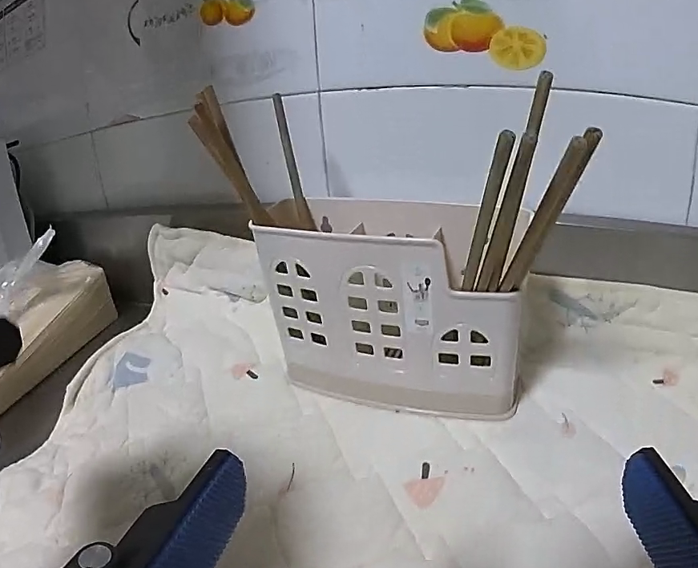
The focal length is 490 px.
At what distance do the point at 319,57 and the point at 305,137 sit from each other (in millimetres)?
78

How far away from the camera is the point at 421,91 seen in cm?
39.3

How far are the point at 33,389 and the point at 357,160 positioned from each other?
427 mm

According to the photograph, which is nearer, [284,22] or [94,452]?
[94,452]

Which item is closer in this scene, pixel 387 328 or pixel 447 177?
pixel 387 328

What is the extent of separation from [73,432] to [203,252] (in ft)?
0.723

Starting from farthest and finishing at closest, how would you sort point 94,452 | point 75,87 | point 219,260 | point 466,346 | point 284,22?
point 75,87, point 219,260, point 284,22, point 94,452, point 466,346

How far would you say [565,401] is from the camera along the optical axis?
344 mm

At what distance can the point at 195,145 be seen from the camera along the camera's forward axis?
0.502m

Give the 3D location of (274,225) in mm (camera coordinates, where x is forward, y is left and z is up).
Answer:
(355, 55, 42)

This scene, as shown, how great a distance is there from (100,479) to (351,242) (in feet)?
0.863

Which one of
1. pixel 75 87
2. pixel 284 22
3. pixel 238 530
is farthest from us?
pixel 75 87

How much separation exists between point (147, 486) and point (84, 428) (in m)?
0.108

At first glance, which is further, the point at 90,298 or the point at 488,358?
the point at 90,298

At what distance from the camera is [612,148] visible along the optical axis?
0.351 m

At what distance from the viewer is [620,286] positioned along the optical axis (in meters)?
0.368

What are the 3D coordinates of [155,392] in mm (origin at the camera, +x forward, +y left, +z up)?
(414, 178, -94)

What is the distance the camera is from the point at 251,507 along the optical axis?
299 millimetres

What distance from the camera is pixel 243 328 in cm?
48.2

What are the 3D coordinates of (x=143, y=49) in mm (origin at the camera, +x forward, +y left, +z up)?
(470, 236, 258)

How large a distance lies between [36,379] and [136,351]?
0.481ft

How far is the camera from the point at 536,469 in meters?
0.292

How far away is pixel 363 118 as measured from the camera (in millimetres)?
423
